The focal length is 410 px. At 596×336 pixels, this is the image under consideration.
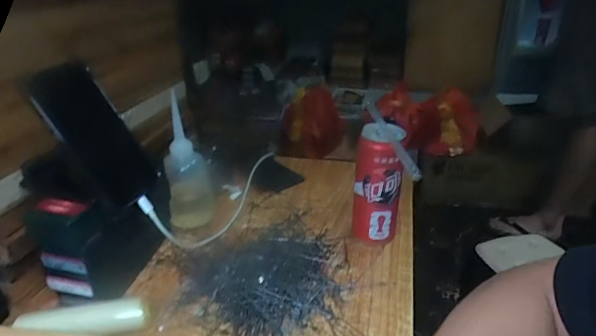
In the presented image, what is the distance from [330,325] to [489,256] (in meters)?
1.228

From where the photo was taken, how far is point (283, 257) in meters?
0.493

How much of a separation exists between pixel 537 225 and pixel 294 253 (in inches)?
64.98

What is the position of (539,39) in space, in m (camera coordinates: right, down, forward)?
(1.438, -0.766, 2.416)

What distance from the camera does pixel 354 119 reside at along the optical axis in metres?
2.292

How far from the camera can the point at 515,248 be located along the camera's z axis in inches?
56.41

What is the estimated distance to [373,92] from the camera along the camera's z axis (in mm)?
2799

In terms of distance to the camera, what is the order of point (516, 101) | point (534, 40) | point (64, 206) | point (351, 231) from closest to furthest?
point (64, 206)
point (351, 231)
point (516, 101)
point (534, 40)

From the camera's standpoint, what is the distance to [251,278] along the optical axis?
460 mm

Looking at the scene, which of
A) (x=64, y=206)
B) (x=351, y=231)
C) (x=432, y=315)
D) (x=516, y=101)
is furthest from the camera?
(x=516, y=101)

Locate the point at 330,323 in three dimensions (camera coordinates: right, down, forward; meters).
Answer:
(0.033, 0.157, 0.411)

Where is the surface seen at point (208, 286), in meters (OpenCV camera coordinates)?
(-0.100, 0.133, 0.455)

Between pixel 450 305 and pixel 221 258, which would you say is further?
pixel 450 305

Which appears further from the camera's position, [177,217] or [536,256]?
[536,256]

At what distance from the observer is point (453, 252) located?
1.681 m

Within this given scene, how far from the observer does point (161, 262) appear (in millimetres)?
506

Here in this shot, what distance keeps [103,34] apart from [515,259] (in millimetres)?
1431

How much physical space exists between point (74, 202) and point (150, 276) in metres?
0.131

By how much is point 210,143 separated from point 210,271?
1639mm

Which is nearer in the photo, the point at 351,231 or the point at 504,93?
the point at 351,231

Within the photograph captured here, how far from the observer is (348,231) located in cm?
55.1

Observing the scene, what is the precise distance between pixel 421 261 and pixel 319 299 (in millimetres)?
1329

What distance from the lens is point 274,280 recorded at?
45.8cm
